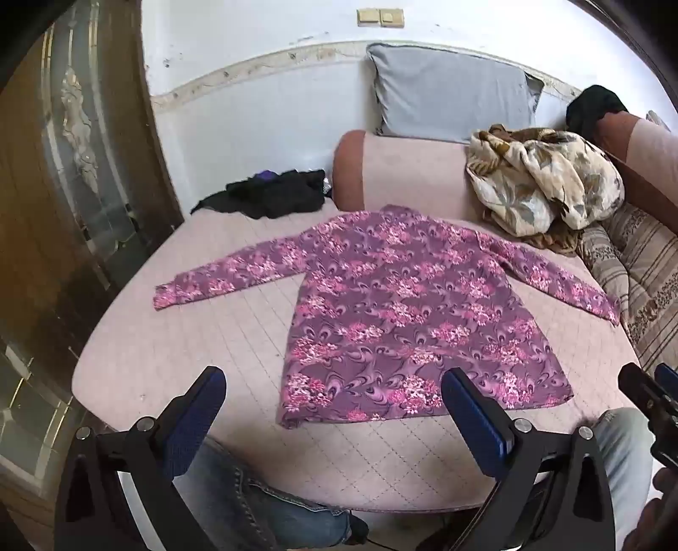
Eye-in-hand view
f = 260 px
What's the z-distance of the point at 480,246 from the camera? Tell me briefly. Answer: Looks like 52.5 cm.
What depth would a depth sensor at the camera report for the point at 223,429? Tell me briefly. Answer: It's roughly 30.0 cm from the lens.
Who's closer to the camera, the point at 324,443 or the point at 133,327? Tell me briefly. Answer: The point at 324,443 is the nearer one.
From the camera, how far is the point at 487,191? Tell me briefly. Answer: That's 61.7 cm.
